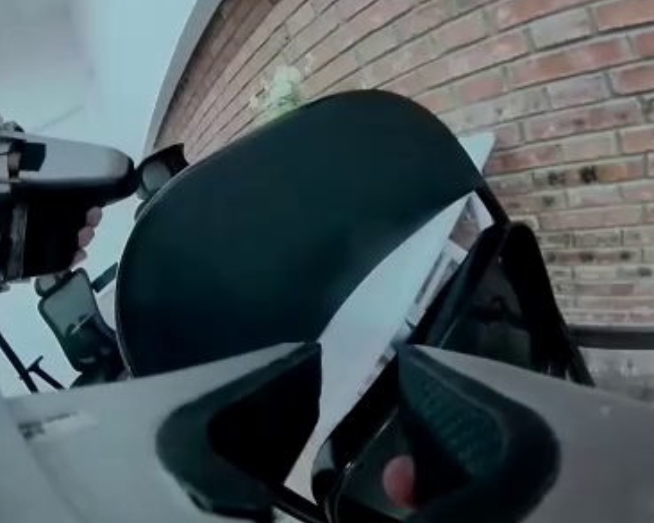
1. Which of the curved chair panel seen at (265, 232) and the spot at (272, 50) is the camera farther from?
The spot at (272, 50), it's more distant.
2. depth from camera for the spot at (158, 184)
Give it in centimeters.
Depth: 99.3 centimeters.
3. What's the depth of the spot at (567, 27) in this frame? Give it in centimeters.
Depth: 23.7 centimeters.
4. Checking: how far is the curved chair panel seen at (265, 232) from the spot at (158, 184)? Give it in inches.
They're about 40.6 inches apart.
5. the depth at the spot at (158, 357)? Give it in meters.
It's roughly 0.188 meters from the lens.
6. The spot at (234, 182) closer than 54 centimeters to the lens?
yes
